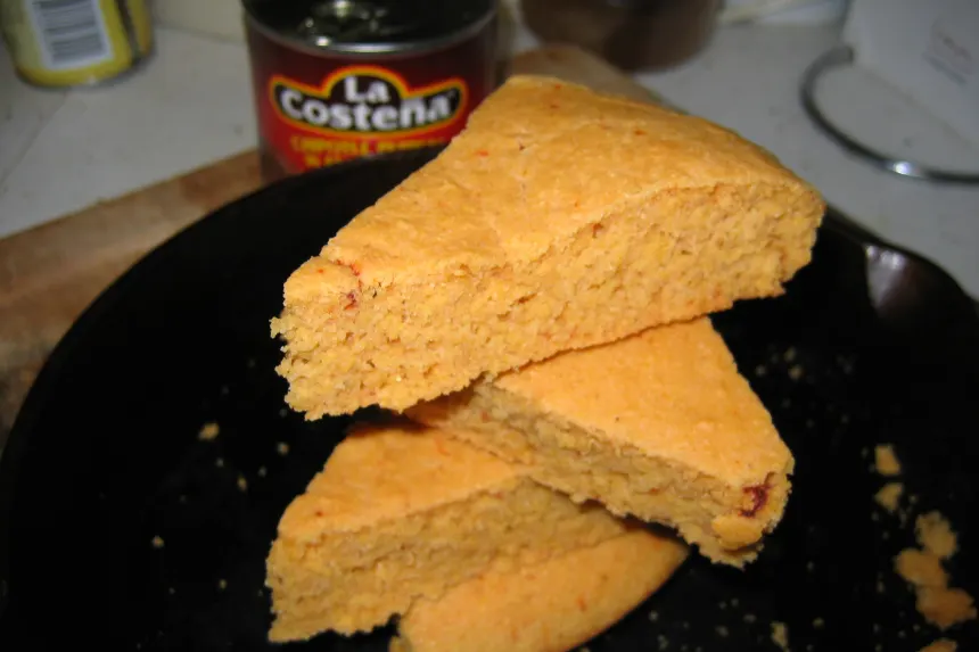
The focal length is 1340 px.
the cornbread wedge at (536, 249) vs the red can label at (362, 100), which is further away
red can label
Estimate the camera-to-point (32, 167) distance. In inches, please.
16.2
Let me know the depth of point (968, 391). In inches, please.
12.6
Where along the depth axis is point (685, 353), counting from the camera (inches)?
12.4
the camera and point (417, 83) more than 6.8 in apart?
yes
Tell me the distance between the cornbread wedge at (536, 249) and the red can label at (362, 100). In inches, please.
3.1
